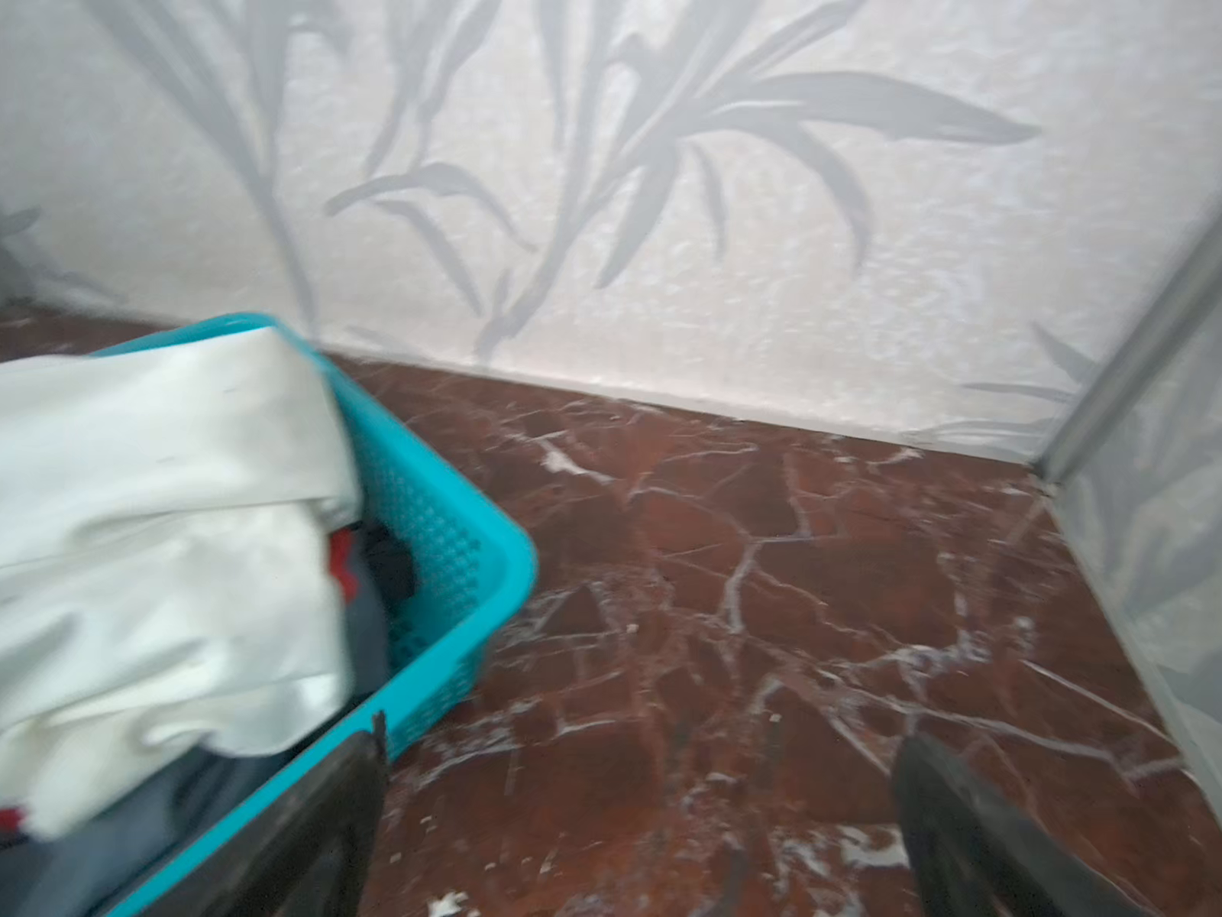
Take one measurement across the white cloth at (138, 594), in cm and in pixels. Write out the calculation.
Physical size ≈ 16.1 cm
Opposite edges: (138, 352), (138, 782)
Size in pixels = 782 − 352 = 430 px
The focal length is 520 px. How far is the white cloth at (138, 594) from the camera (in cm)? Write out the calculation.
Distance from the camera = focal length × physical size / size in pixels = 520 × 16.1 / 430 = 19.5 cm
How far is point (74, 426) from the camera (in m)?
0.196
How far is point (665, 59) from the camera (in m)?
0.393
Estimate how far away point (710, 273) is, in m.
0.486
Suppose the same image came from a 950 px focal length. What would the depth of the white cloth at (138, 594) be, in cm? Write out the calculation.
Distance from the camera = focal length × physical size / size in pixels = 950 × 16.1 / 430 = 35.6 cm
